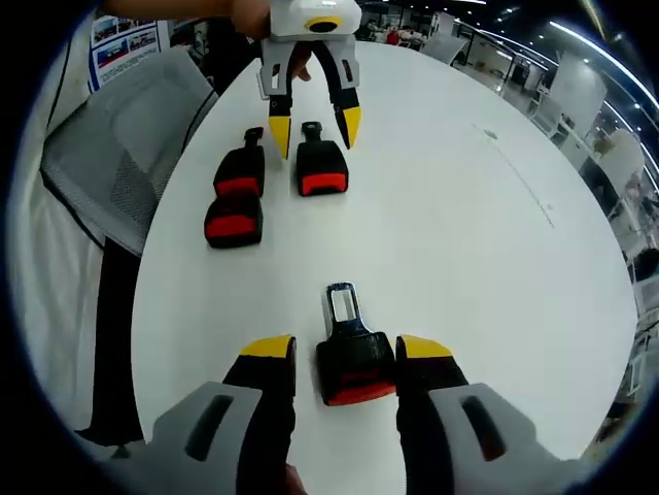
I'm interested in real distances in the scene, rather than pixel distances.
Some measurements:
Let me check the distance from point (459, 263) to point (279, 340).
17.8 centimeters

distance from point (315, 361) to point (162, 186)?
31.0 centimeters

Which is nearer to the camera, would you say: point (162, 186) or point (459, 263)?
point (459, 263)

